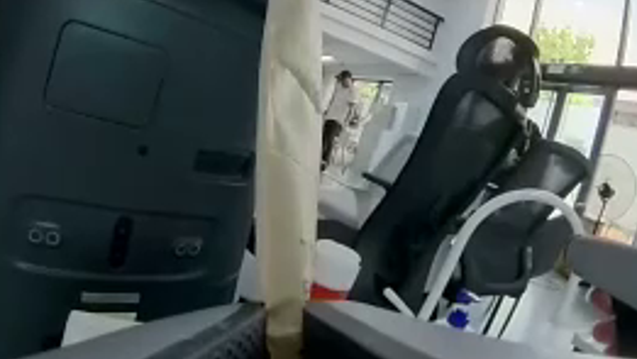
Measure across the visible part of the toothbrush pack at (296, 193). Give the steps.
Real size ≈ 1.9 cm
Edge pixels: (256, 192), (319, 195)
Size in the image = √((319 − 256)² + (195 − 192)²) = 63 px
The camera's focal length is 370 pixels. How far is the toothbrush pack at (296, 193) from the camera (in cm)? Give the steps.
Distance from the camera = focal length × real size / size in the image = 370 × 1.9 / 63 = 11.2 cm
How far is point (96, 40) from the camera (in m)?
0.465
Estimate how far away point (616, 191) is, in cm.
321.2
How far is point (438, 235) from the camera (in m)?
0.820
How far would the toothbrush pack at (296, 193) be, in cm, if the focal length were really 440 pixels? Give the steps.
Distance from the camera = focal length × real size / size in the image = 440 × 1.9 / 63 = 13.3 cm
